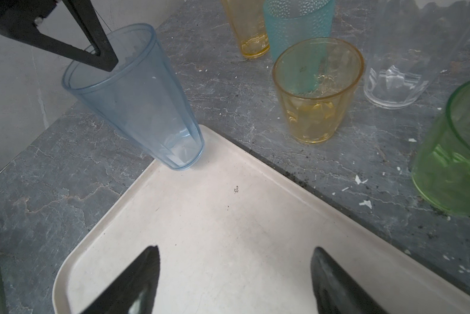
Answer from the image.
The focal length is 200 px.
Q: Which sideways direction is away from the tall translucent blue tumbler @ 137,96 for the gripper, left or right?
A: right
Q: Relative to the tall translucent blue tumbler, is the tray @ 236,226 on the left or the right in the image?
A: right
Q: Can you tell me whether the gripper should move up or down in the image to get away from the tall translucent blue tumbler?
A: down
